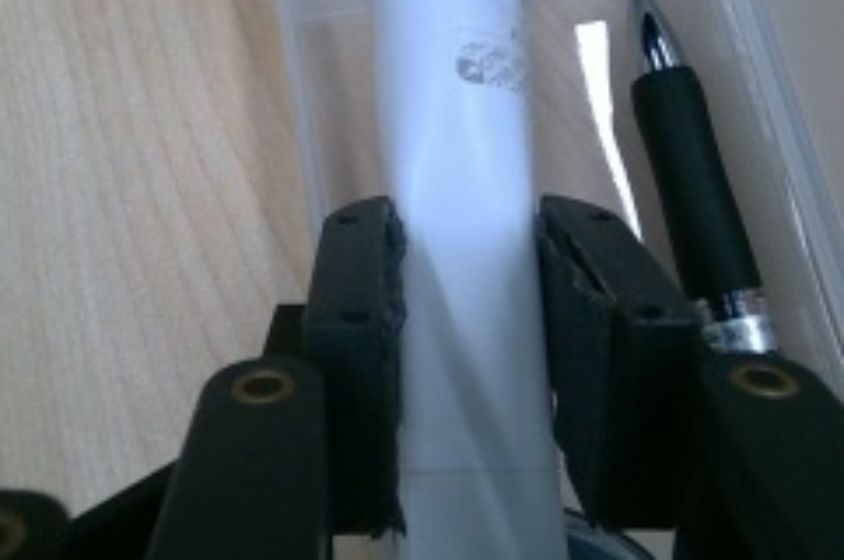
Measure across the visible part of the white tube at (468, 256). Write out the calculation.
True span ~ 1.5 cm
Endpoints: (402, 260), (532, 253)
Span in the image = sqrt((532 - 402)**2 + (260 - 253)**2) = 130 px
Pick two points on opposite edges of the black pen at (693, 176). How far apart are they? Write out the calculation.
True span ~ 1.0 cm
Endpoints: (659, 187), (722, 167)
Span in the image = sqrt((722 - 659)**2 + (187 - 167)**2) = 66 px
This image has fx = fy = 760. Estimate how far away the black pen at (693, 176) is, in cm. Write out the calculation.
Distance from the camera = focal length * true span / span in the image = 760 * 1.0 / 66 = 11.5 cm
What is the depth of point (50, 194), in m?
0.133
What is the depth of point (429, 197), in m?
0.086
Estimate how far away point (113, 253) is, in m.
0.130
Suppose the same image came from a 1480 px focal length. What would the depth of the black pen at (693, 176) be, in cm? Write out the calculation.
Distance from the camera = focal length * true span / span in the image = 1480 * 1.0 / 66 = 22.4 cm
